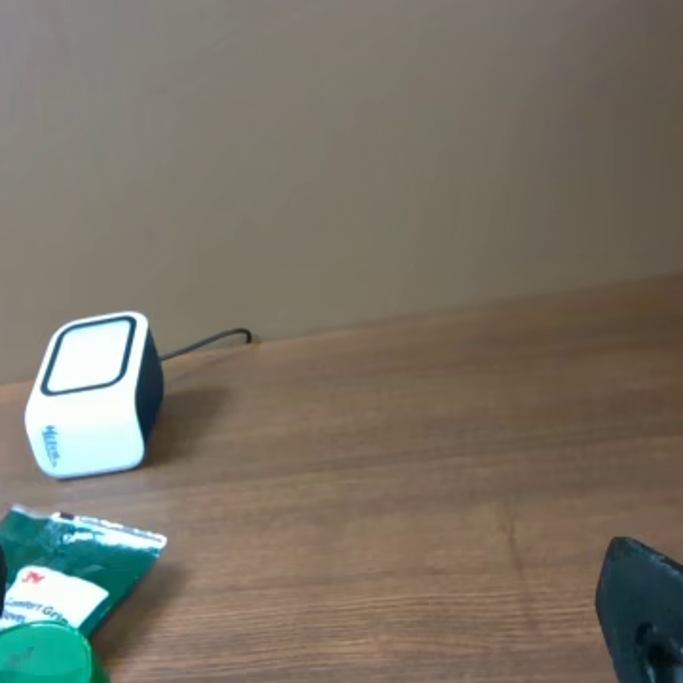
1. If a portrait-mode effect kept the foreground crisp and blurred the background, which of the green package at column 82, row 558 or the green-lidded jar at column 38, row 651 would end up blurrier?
The green package.
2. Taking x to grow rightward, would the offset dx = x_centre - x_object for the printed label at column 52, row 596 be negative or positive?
Positive.
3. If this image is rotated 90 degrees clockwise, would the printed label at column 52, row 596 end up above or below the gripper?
Above.
